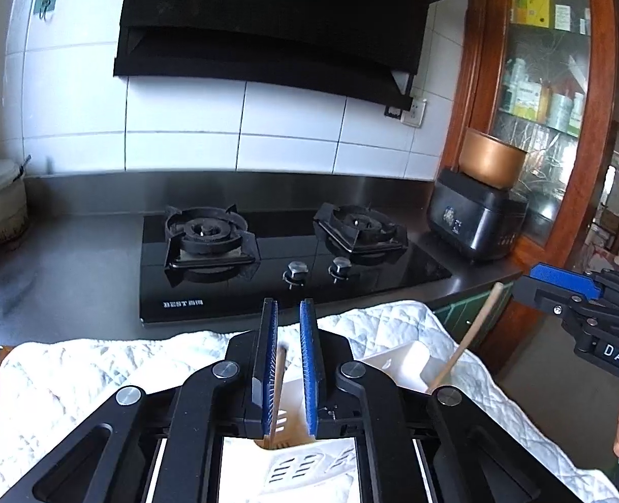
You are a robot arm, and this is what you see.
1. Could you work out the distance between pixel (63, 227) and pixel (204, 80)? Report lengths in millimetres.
approx. 560 millimetres
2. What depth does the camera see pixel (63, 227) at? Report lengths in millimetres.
approx. 642 millimetres
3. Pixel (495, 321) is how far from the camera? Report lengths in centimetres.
approx. 101.4 centimetres
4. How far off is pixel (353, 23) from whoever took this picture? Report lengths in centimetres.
approx. 71.4 centimetres
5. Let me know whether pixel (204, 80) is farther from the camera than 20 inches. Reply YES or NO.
YES
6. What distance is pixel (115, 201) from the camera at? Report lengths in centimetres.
approx. 75.9 centimetres
